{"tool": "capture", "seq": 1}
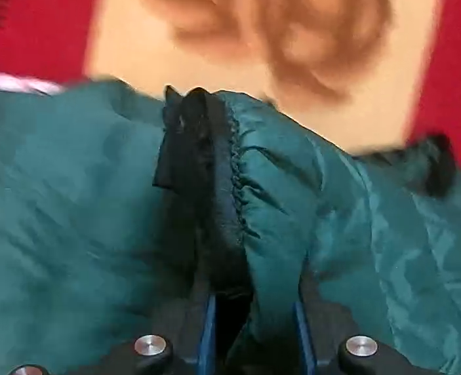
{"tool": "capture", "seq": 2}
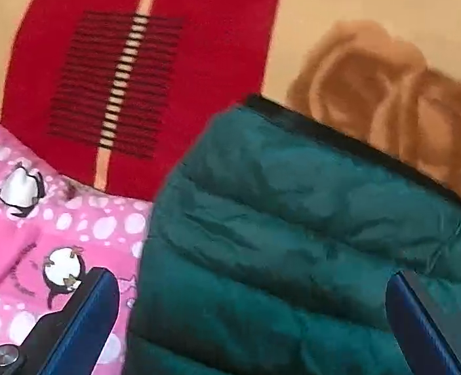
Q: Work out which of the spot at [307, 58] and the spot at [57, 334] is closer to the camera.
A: The spot at [57, 334].
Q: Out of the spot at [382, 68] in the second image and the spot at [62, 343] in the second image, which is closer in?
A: Looks like the spot at [62, 343] in the second image.
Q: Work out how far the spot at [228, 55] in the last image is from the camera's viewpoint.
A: 36.0cm, roughly.
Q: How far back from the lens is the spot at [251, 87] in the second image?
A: About 35.8cm from the camera.
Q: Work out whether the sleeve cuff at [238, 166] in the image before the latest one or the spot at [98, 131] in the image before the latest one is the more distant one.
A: Looks like the spot at [98, 131] in the image before the latest one.
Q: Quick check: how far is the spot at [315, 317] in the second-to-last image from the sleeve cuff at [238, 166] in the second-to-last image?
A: Around 5.8cm, point to point.
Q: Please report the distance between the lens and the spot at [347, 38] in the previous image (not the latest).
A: Its depth is about 29.2cm.
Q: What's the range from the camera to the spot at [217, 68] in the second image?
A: Around 36.3cm.
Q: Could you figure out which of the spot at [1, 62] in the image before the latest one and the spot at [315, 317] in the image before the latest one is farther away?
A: The spot at [1, 62] in the image before the latest one, by depth.
